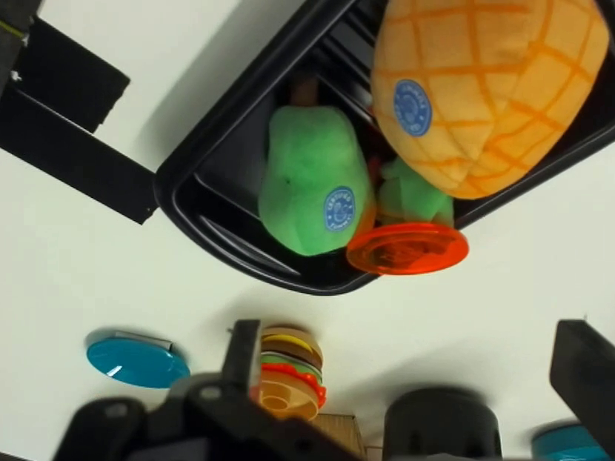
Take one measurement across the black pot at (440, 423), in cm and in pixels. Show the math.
True size ≈ 11.0 cm
Opposite edges: (384, 424), (496, 420)
Apparent size = sqrt((496 - 384)^2 + (424 - 420)^2) = 112 px
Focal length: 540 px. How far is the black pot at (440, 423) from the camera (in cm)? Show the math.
Depth = focal length * true size / apparent size = 540 * 11.0 / 112 = 53.0 cm
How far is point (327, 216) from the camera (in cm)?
27.6
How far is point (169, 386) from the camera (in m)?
0.56
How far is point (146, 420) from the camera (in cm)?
11.0
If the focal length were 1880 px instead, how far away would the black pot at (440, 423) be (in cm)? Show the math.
Depth = focal length * true size / apparent size = 1880 * 11.0 / 112 = 184.6 cm
